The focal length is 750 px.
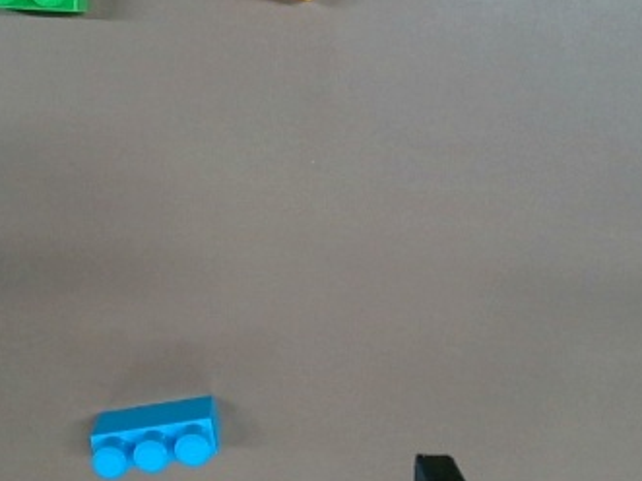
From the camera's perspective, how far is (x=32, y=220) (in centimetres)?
55.4

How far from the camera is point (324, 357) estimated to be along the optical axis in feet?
1.996

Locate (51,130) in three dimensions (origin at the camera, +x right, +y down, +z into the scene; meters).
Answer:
(-0.200, -0.081, 0.538)

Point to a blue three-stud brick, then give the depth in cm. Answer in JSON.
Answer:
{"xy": [156, 439], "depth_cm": 56.7}

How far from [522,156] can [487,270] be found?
0.302 ft

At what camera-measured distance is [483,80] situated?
56.1 cm

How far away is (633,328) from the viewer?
0.627 m

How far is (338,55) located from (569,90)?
0.569 feet

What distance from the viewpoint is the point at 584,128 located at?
0.579m

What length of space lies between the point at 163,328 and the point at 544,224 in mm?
305

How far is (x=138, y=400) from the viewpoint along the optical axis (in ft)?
1.977

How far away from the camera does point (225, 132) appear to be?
552 millimetres

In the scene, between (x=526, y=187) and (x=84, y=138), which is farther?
(x=526, y=187)

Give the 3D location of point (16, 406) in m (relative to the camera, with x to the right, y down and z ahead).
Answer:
(-0.246, 0.134, 0.593)

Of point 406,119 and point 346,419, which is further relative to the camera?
point 346,419

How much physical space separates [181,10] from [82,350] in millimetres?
274

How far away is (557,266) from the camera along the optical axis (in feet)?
1.991

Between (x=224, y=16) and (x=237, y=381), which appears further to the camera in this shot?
(x=237, y=381)
